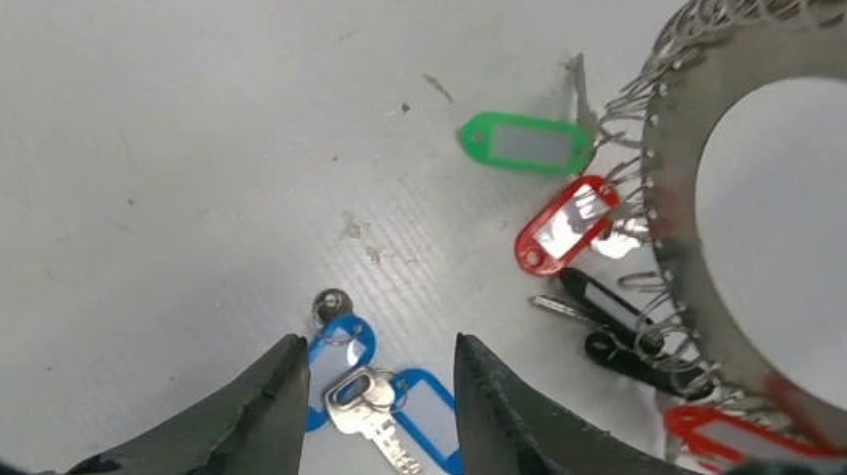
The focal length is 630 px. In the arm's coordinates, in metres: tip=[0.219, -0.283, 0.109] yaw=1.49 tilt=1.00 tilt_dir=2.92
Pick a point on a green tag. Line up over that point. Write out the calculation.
Green tag: at (516, 142)
Going straight down, the gripper lands at: (339, 342)
Error right in the picture ≈ 0.072 m
Error up in the picture ≈ 0.080 m
Picture right, in the arm's axes = (cos(yaw), sin(yaw)) = (cos(1.49), sin(1.49)) = (0.081, 0.997)
Picture up, in the arm's axes = (-sin(yaw), cos(yaw)) = (-0.997, 0.081)
Move = error right * picture right + error up * picture up = 0.072 * (0.081, 0.997) + 0.080 * (-0.997, 0.081) = (-0.074, 0.078) m
Target = tip + move = (0.219, -0.283) + (-0.074, 0.078) = (0.145, -0.205) m
Distance to move = sqrt((-0.074)^2 + 0.078^2) = 0.108 m
Lined up already (within 0.02 m)? 0.108 >= 0.02, so no
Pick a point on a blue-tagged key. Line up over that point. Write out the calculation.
Blue-tagged key: at (423, 407)
Going straight down, the gripper lands at: (339, 342)
Error right in the picture ≈ 0.033 m
Error up in the picture ≈ -0.025 m
Picture right, in the arm's axes = (cos(yaw), sin(yaw)) = (cos(1.49), sin(1.49)) = (0.081, 0.997)
Picture up, in the arm's axes = (-sin(yaw), cos(yaw)) = (-0.997, 0.081)
Move = error right * picture right + error up * picture up = 0.033 * (0.081, 0.997) + (-0.025) * (-0.997, 0.081) = (0.028, 0.031) m
Target = tip + move = (0.219, -0.283) + (0.028, 0.031) = (0.247, -0.252) m
Distance to move = sqrt(0.028^2 + 0.031^2) = 0.042 m
Lined up already (within 0.02 m)? 0.042 >= 0.02, so no
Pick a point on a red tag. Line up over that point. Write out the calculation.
Red tag: at (571, 219)
Going straight down, the gripper lands at: (339, 342)
Error right in the picture ≈ 0.094 m
Error up in the picture ≈ 0.049 m
Picture right, in the arm's axes = (cos(yaw), sin(yaw)) = (cos(1.49), sin(1.49)) = (0.081, 0.997)
Picture up, in the arm's axes = (-sin(yaw), cos(yaw)) = (-0.997, 0.081)
Move = error right * picture right + error up * picture up = 0.094 * (0.081, 0.997) + 0.049 * (-0.997, 0.081) = (-0.041, 0.098) m
Target = tip + move = (0.219, -0.283) + (-0.041, 0.098) = (0.178, -0.185) m
Distance to move = sqrt((-0.041)^2 + 0.098^2) = 0.106 m
Lined up already (within 0.02 m)? 0.106 >= 0.02, so no
